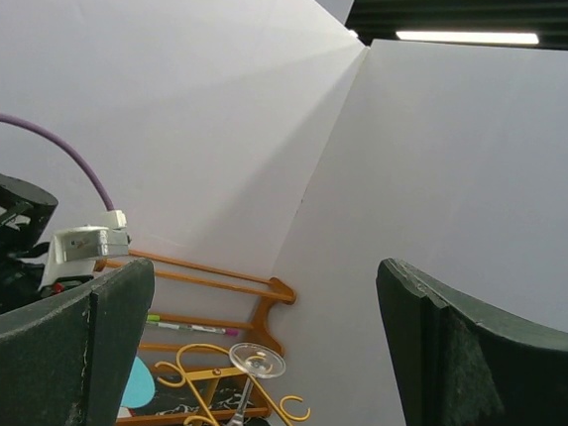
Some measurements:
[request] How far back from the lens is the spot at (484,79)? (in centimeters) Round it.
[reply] 79 cm
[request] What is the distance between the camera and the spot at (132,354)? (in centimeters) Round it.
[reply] 12 cm
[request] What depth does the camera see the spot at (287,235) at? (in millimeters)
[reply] 1055 mm
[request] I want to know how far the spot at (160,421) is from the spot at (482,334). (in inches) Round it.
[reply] 33 in
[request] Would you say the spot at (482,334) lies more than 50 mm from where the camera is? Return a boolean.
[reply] true
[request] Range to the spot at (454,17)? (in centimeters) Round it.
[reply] 265 cm
